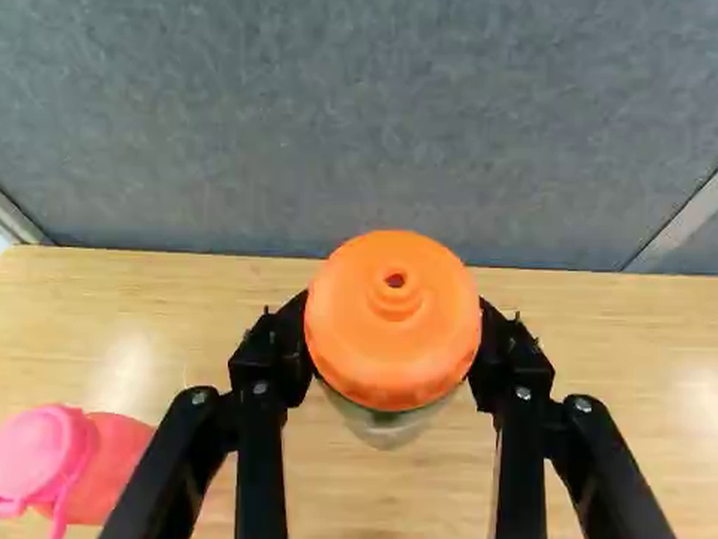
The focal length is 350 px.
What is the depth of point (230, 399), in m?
0.123
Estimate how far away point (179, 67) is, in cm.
30.0
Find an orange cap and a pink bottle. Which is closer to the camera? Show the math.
Orange cap: at (392, 311), depth ≈ 12.0 cm
Pink bottle: at (57, 460), depth ≈ 18.3 cm
Comparison: 12.0 < 18.3
Closer to the camera: orange cap
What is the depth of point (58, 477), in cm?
18.3
